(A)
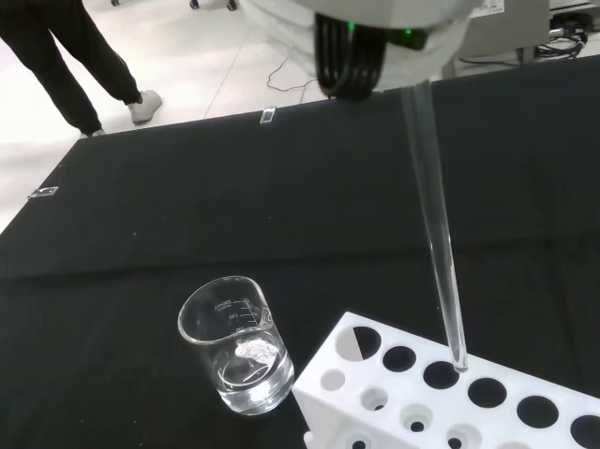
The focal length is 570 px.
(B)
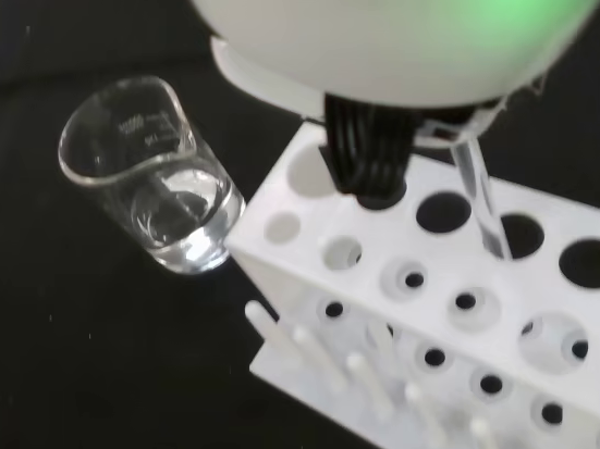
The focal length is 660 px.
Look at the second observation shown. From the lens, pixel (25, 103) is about 0.5 metres away.
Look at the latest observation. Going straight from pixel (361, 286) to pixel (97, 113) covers 0.2 metres.
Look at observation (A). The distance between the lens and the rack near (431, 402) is 0.3 metres.
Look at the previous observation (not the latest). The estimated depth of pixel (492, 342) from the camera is 0.5 metres.
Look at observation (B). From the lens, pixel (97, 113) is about 0.4 metres away.
